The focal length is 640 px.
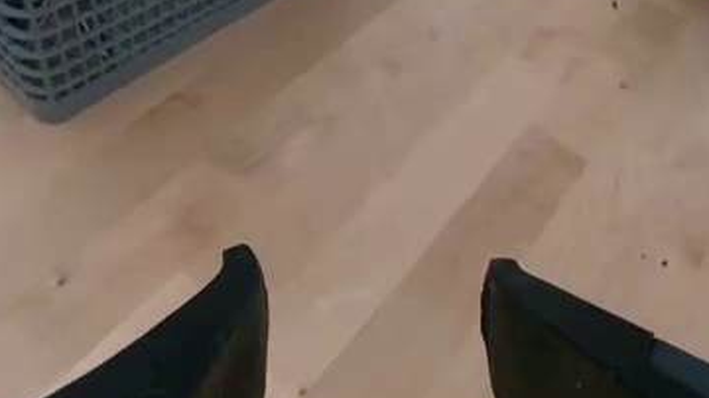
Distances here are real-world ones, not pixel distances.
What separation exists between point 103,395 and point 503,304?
0.057m

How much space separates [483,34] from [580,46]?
0.084m

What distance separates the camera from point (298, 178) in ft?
1.299

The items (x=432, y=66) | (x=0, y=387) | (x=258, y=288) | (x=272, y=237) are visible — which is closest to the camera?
(x=258, y=288)

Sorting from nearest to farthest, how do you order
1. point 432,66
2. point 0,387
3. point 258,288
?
1. point 258,288
2. point 0,387
3. point 432,66

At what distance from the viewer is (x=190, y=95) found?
410 millimetres

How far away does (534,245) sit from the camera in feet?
1.355

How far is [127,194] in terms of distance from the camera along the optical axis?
1.187 ft

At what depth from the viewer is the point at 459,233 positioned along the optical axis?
0.404 meters

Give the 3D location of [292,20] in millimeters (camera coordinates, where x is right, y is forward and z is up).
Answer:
(-47, 469, 132)

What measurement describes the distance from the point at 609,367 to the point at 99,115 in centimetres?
37.3

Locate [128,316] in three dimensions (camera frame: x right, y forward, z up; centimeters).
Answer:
(-11.7, 32.6, -6.1)

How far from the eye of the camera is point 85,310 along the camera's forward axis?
1.054ft

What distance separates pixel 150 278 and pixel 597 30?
417 millimetres

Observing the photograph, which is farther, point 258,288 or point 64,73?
point 64,73

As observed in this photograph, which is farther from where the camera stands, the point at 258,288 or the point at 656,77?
the point at 656,77

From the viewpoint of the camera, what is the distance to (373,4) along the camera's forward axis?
498mm

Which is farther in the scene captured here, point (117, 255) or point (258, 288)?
point (117, 255)

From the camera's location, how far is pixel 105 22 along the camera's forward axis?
1.138ft

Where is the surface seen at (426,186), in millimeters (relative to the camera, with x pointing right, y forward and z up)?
(46, 417, 8)

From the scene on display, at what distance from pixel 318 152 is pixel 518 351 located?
32.6 centimetres

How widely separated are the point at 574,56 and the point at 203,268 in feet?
1.129

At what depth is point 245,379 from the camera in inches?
3.34
